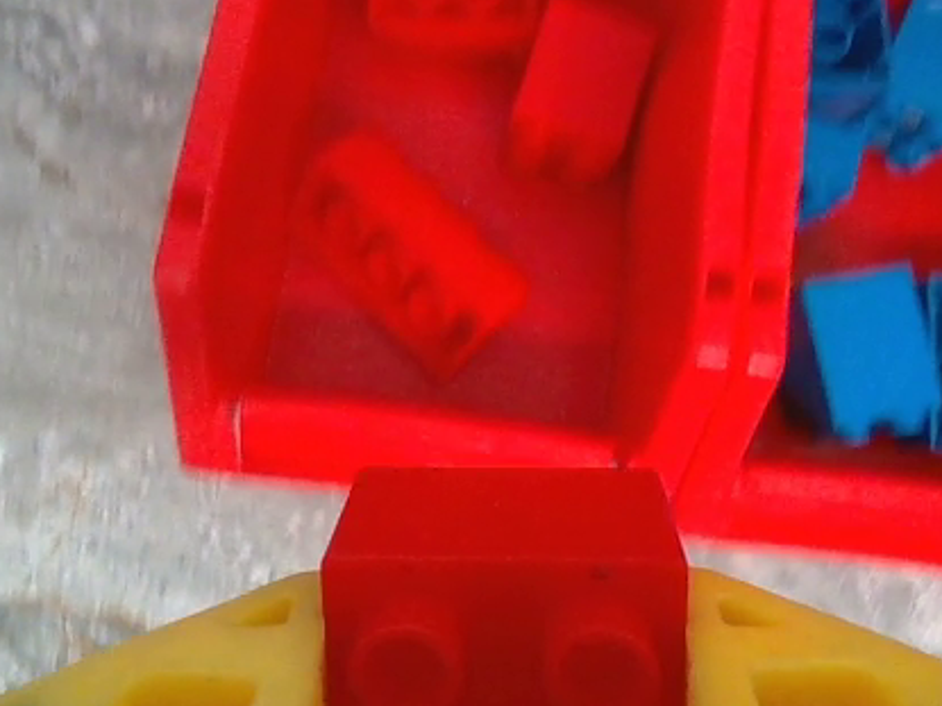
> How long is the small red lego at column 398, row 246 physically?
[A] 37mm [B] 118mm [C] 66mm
[C]
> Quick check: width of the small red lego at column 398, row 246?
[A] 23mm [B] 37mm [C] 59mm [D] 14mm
[B]
